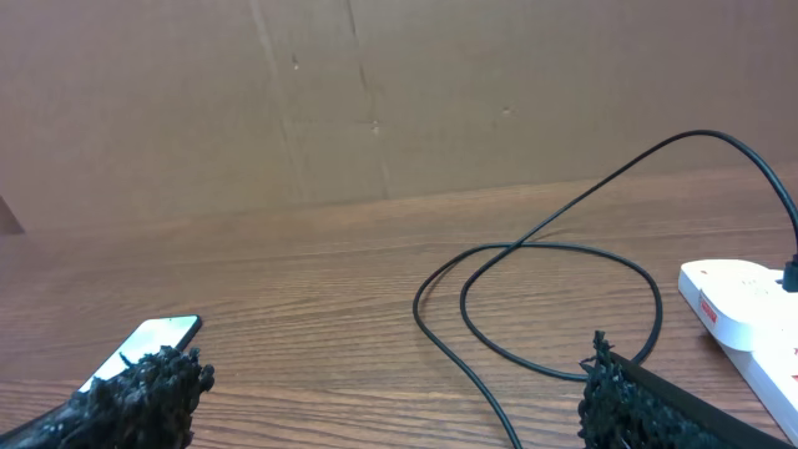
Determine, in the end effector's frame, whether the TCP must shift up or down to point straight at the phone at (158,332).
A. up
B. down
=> B.
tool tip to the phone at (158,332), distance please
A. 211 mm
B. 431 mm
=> B.
